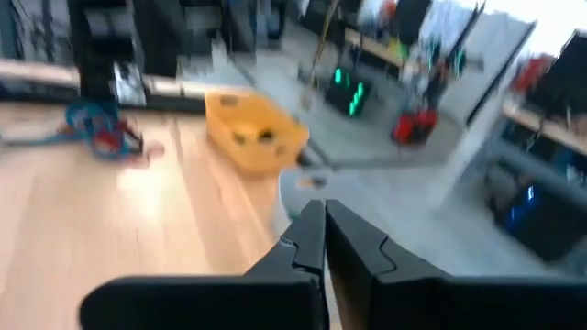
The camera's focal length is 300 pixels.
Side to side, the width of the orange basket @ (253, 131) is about 23.1 centimeters.
